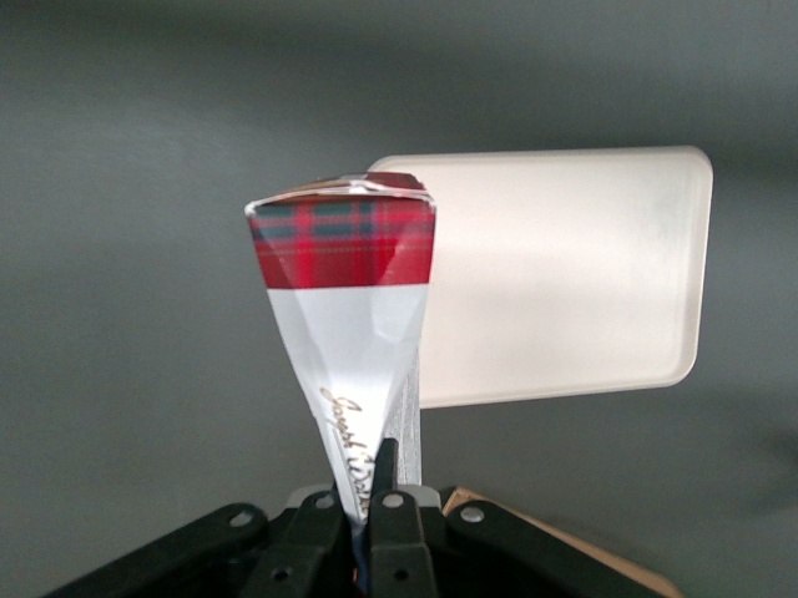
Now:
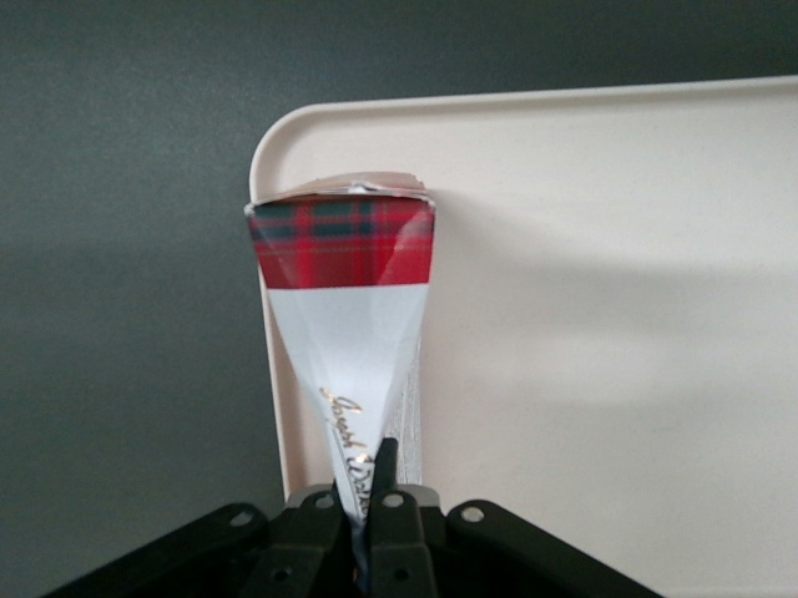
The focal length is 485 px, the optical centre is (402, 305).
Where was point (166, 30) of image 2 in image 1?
[325, 124]
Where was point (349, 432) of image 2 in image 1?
moved
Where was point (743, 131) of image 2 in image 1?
[571, 178]
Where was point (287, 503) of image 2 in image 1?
on the gripper
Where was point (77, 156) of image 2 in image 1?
[277, 179]
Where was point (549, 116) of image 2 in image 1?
[492, 169]
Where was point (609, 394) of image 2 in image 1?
[518, 293]
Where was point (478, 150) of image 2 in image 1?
[462, 182]
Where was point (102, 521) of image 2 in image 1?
[272, 365]
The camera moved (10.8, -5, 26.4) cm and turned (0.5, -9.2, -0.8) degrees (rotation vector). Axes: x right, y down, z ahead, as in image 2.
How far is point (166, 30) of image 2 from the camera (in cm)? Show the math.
Match in image 1: (325, 124)
Lens distortion: small
Corrected for the turn = (325, 124) rotated by (-0.5, 9.2, 0.8) degrees = (406, 130)
Shift in x = 406 − 166 = 240 px
Pixels from centre = 406 − 402 = 4 px
Depth = (focal length × move right − pixels from centre × move ahead) ÷ shift = (485 × 10.8 − 4 × 26.4) ÷ 240 = (5238 − 105.6) ÷ 240 = 5132.4 ÷ 240 = 21.4 cm
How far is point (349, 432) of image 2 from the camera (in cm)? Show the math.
Match in image 1: it moved, so can't triangulate
Estimated depth ≈ 11.9 cm
